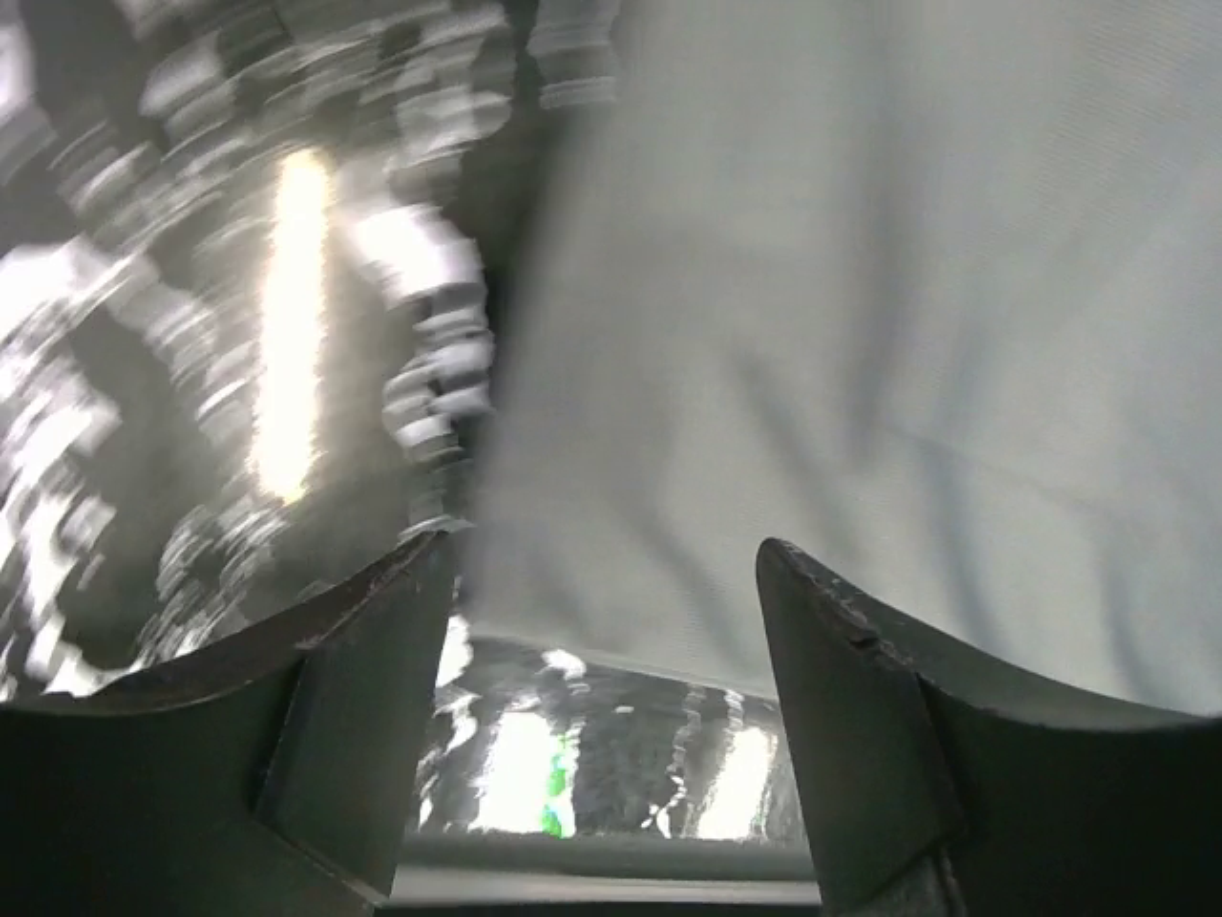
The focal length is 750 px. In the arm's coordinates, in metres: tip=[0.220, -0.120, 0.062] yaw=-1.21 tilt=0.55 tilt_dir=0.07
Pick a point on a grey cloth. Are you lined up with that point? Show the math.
Grey cloth: pixel (871, 300)
Spot straight below the gripper: (570, 469)
Offset right in the image ≈ 0.080 m
Offset up in the image ≈ 0.046 m
Image right, in the arm's axes = (cos(yaw), sin(yaw)) = (cos(-1.21), sin(-1.21)) = (0.353, -0.936)
Image up, in the arm's axes = (-sin(yaw), cos(yaw)) = (0.936, 0.353)
Move = offset right * image right + offset up * image up = 0.080 * (0.353, -0.936) + 0.046 * (0.936, 0.353) = (0.071, -0.059) m
New position = tip + move = (0.220, -0.120) + (0.071, -0.059) = (0.291, -0.179) m
Distance to move = sqrt(0.071^2 + (-0.059)^2) = 0.092 m
Lined up (within 0.02 m)? 0.092 >= 0.02, so no
